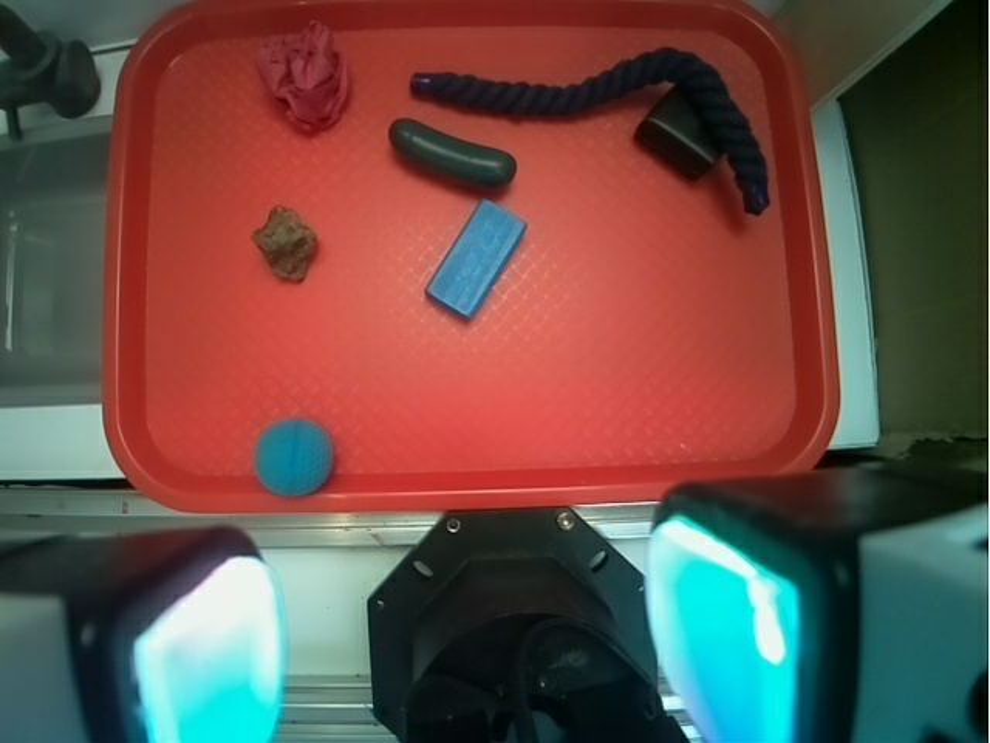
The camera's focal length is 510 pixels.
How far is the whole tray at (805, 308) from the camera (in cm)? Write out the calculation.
Actual size ≈ 40.6 cm
Edges: (107, 256), (826, 256)
Size in pixels = 826 - 107 = 719 px
Depth = focal length · actual size / size in pixels = 510 · 40.6 / 719 = 28.8 cm
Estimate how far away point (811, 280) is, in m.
0.283
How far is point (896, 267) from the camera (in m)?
0.288
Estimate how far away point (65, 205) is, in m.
0.288
